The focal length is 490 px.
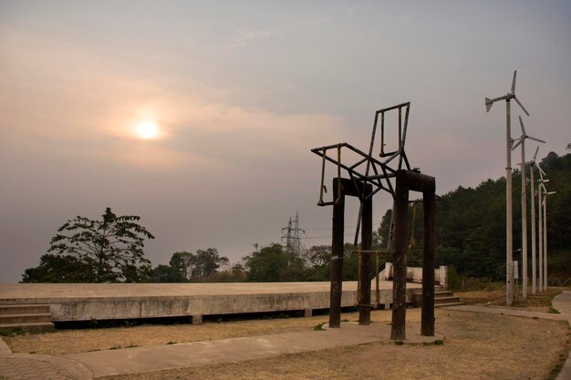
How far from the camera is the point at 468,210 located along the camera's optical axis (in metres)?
75.9

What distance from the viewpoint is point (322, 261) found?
58031 millimetres

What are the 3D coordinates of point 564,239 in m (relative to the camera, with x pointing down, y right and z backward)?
(6.47, 36.63, -64.38)

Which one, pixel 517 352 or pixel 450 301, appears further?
pixel 450 301

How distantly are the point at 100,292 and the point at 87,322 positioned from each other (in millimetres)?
1114

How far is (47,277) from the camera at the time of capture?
18.3 meters

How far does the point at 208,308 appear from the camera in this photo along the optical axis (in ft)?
35.3

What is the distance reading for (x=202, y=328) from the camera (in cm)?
993

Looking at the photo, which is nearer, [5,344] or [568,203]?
[5,344]

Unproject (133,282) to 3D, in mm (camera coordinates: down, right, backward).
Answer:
(3657, -6028, -19438)

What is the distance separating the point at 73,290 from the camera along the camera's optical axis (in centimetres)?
1070

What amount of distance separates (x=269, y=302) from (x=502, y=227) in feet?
196

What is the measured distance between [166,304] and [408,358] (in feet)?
16.9

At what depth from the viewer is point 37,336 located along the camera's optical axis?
7.83 m

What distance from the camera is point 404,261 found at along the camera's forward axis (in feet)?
28.5

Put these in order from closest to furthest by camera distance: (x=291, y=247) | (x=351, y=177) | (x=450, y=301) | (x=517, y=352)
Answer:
1. (x=517, y=352)
2. (x=351, y=177)
3. (x=450, y=301)
4. (x=291, y=247)

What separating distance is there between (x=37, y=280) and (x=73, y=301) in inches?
428

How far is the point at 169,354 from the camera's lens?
6.49m

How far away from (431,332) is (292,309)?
421 centimetres

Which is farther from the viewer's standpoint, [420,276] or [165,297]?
[420,276]

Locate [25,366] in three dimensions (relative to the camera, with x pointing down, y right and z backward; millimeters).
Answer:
(1975, -2896, -5465)

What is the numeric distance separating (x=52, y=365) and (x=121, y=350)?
1.15 m

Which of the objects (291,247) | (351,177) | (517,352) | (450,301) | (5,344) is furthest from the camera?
(291,247)
